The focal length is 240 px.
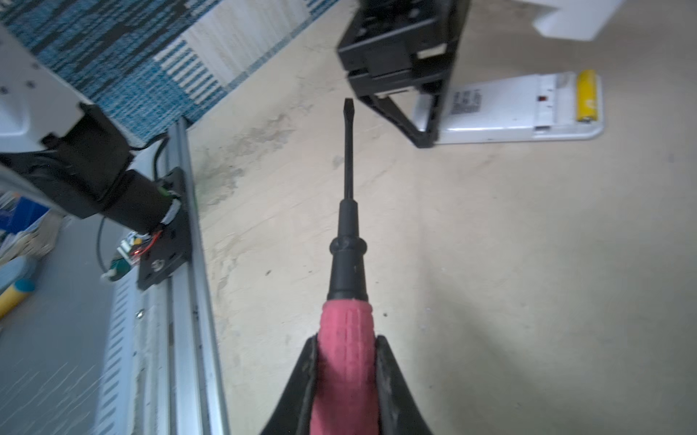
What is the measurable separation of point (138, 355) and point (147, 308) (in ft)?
0.151

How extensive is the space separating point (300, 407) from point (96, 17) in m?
0.657

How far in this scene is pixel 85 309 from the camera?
0.318m

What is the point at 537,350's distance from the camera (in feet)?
0.401

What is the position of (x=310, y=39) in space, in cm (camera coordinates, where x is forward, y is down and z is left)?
(45.9, -30.7, 6.4)

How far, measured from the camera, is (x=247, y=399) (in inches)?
6.80

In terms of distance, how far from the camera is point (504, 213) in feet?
0.529

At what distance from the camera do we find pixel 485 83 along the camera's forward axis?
0.200m

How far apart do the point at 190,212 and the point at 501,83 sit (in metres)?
0.372

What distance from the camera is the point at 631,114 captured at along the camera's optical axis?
6.21 inches

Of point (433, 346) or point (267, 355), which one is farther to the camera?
point (267, 355)

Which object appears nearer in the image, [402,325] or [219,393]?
[402,325]

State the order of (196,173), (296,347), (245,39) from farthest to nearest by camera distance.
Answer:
(245,39) → (196,173) → (296,347)

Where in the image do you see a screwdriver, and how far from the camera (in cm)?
(347, 225), 10.2 cm

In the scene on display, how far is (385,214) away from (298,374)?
0.467 feet

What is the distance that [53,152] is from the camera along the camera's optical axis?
21.3cm

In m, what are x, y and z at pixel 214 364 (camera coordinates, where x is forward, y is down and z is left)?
(0.200, 0.114, 0.106)

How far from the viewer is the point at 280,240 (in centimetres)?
23.5
